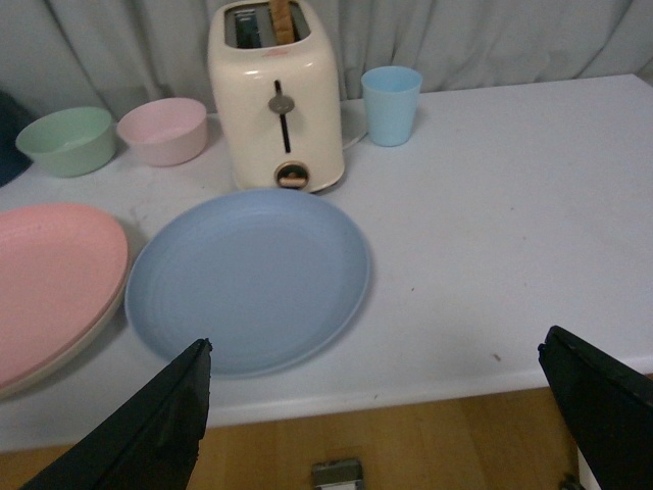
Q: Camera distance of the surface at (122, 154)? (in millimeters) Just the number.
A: 581
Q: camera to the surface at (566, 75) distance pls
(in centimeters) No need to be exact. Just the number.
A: 65
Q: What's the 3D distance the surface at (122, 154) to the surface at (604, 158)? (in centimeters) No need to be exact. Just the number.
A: 66
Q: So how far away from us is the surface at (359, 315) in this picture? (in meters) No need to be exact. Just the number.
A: 0.37
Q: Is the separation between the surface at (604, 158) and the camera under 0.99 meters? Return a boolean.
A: True
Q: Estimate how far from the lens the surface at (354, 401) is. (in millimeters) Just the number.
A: 321
